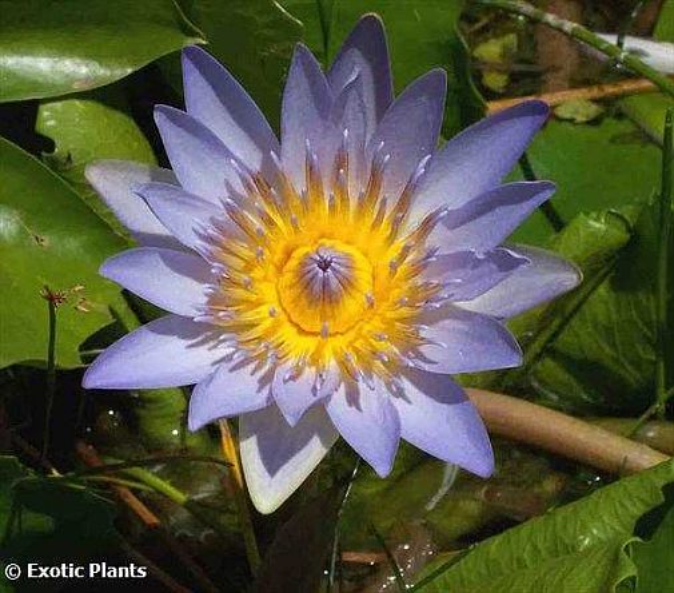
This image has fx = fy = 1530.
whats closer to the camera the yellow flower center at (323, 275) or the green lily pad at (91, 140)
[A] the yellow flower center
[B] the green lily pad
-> [A]
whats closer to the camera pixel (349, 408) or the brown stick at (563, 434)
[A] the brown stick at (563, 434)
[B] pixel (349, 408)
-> [B]
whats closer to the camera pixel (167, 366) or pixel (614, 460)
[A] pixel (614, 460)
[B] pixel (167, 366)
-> [B]
